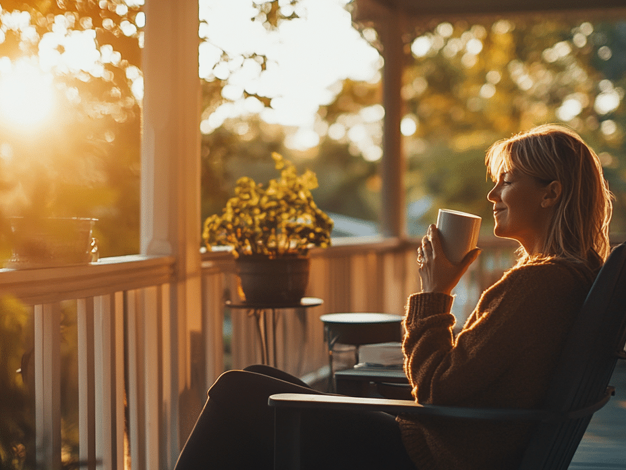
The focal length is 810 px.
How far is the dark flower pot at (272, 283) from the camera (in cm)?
303.3
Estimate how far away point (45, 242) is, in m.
1.796
